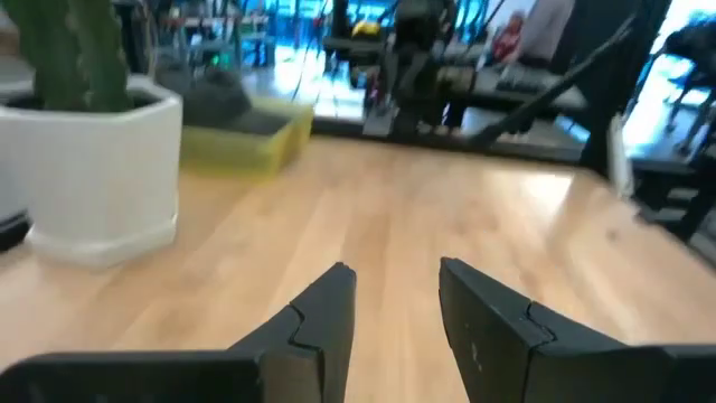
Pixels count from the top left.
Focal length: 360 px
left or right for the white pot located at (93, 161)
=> Left
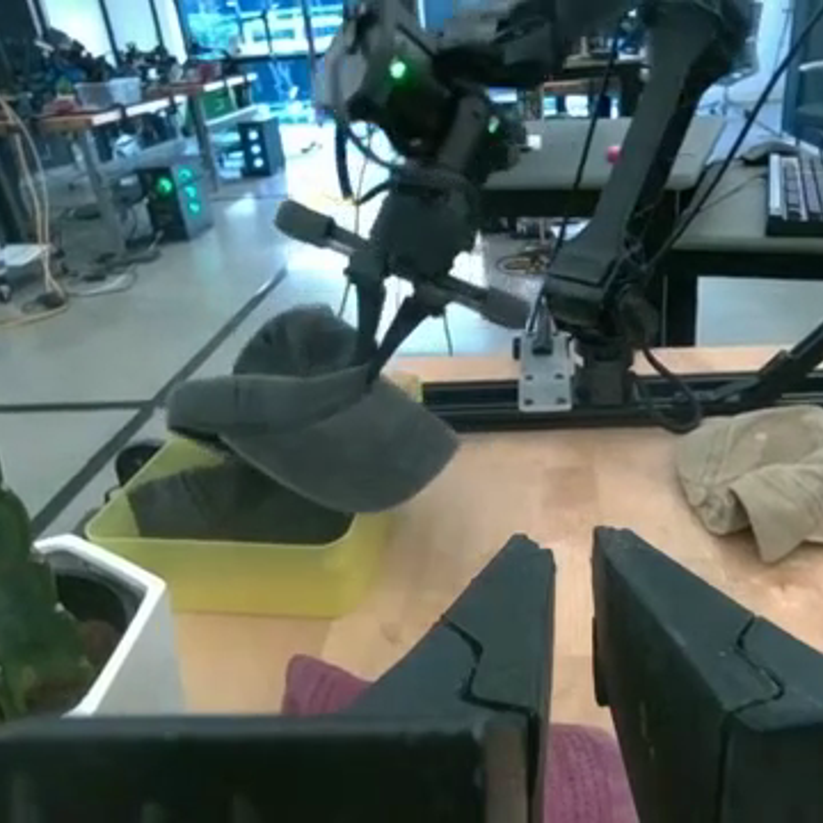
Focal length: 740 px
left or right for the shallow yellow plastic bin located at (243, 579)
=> Left
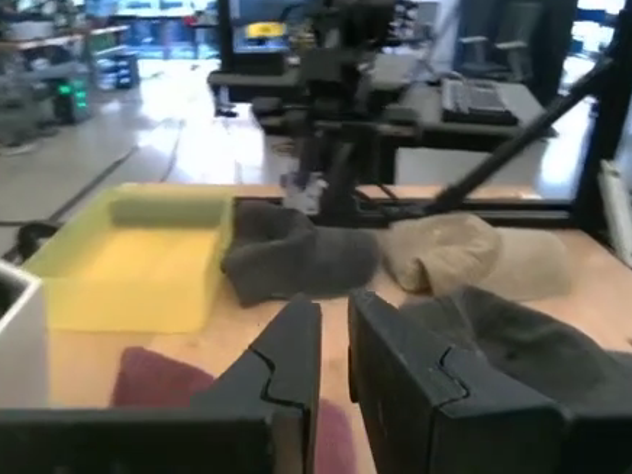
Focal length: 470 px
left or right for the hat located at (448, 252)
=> Right
